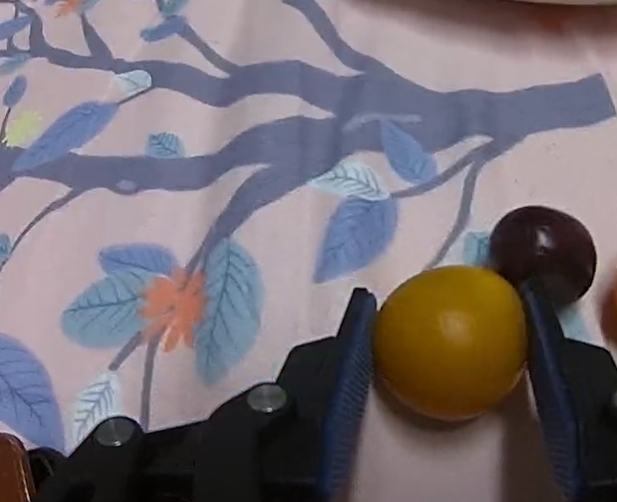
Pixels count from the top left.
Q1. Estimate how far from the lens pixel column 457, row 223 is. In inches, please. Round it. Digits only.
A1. 6

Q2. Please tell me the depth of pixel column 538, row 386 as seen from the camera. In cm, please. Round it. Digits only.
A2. 9

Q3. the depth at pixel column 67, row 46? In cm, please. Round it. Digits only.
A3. 25

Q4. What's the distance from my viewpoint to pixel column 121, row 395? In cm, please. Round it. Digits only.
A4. 15

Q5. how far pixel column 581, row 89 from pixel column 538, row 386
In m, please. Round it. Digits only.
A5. 0.13

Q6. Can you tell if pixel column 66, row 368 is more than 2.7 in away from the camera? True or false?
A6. True.

